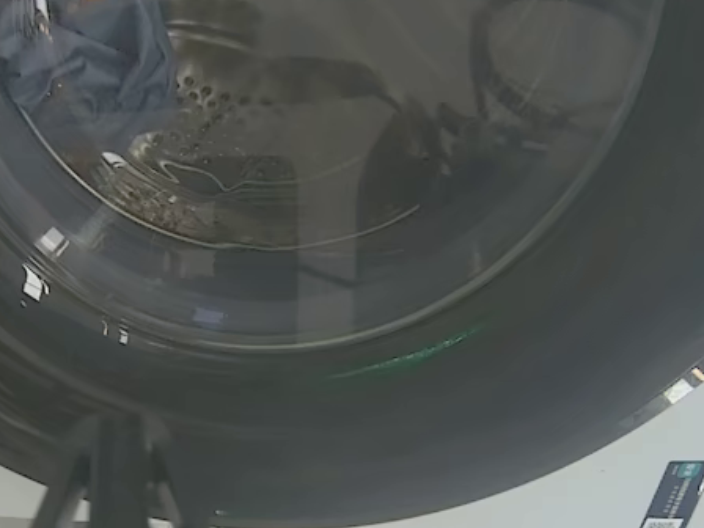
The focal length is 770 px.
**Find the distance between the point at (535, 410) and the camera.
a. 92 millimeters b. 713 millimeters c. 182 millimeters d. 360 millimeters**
d

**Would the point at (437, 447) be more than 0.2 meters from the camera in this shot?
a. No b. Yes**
b

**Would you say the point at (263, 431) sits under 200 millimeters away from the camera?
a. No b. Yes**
a

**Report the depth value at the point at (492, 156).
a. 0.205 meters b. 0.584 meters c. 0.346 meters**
c

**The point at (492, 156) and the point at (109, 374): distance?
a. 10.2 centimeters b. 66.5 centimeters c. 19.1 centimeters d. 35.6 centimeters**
c

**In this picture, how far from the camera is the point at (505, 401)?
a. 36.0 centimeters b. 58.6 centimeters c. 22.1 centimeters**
a

